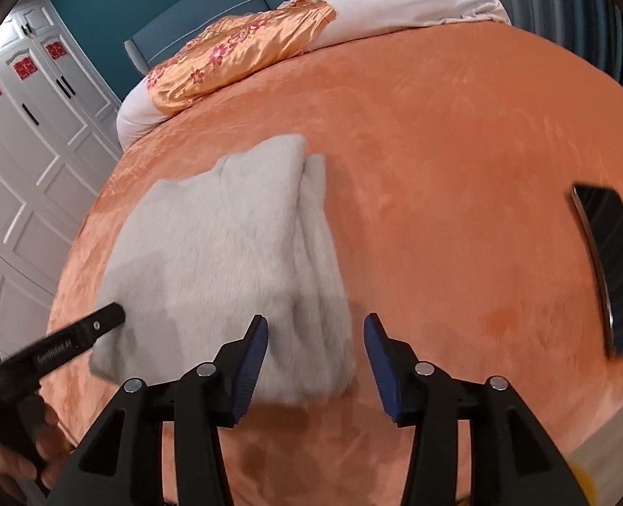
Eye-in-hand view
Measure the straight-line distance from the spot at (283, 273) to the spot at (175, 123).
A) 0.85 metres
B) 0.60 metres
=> A) 0.85 metres
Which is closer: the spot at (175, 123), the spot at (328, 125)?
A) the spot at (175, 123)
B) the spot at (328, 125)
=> B) the spot at (328, 125)
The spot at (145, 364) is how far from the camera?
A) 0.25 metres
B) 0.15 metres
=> B) 0.15 metres
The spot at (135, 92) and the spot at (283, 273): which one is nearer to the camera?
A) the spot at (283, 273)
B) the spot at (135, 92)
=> A) the spot at (283, 273)
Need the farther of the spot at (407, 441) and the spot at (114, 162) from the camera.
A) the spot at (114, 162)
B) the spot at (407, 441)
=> A) the spot at (114, 162)
